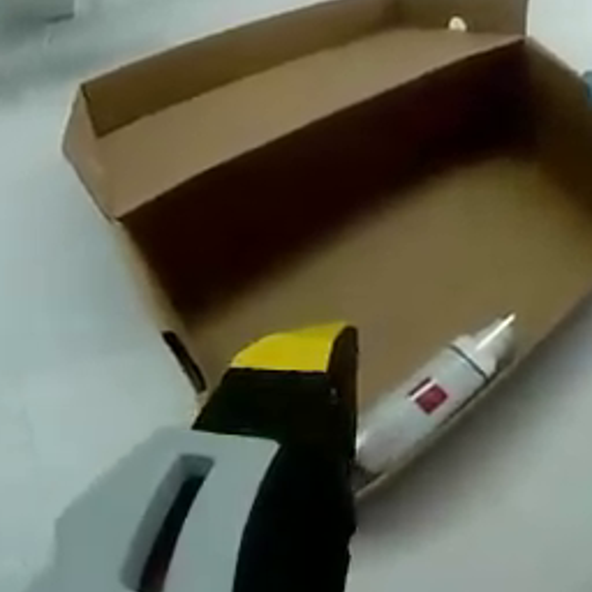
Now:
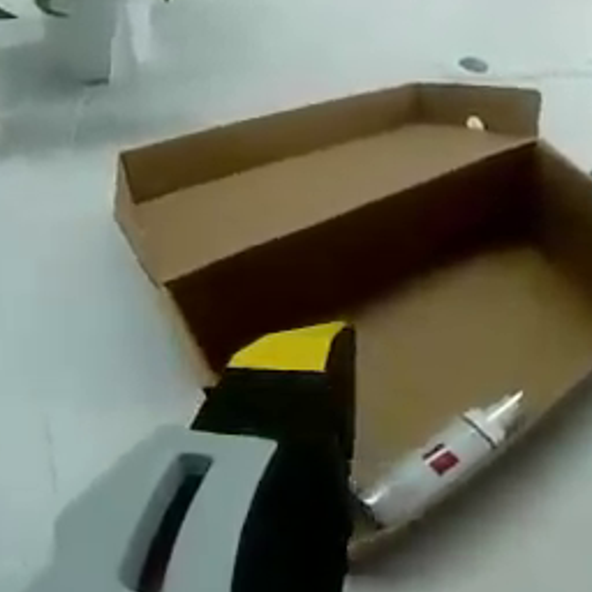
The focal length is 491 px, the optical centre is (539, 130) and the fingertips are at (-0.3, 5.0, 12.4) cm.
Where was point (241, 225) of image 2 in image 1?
[203, 146]
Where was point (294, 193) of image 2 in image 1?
[261, 107]
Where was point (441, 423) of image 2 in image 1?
[427, 354]
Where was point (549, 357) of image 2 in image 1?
[542, 274]
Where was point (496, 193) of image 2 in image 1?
[479, 94]
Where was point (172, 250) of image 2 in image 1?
[128, 181]
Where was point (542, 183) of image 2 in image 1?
[530, 84]
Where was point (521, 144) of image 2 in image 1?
[507, 42]
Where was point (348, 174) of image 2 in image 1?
[319, 84]
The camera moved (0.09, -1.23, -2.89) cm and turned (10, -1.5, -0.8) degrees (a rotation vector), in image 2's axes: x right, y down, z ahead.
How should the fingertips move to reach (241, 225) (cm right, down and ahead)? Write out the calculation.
Same point in image 1: (203, 146)
Lens distortion: too large to triangulate
Estimated depth: about 24.5 cm
Right of the camera: about -17.4 cm
Down from the camera: about 5.5 cm
Offset = (right, down, depth) - fingertips = (-17.4, 5.5, 24.5) - (-0.3, 5.0, 12.4) = (-17.1, 0.5, 12.1) cm
Between the fingers? no
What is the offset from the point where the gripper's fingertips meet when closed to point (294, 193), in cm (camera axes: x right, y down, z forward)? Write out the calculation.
Same point in image 1: (261, 107)
Lens distortion: too large to triangulate
Estimated depth: about 29.9 cm
Right of the camera: about -16.5 cm
Down from the camera: about 4.2 cm
Offset = (right, down, depth) - fingertips = (-16.5, 4.2, 29.9) - (-0.3, 5.0, 12.4) = (-16.2, -0.8, 17.5) cm
Between the fingers? no
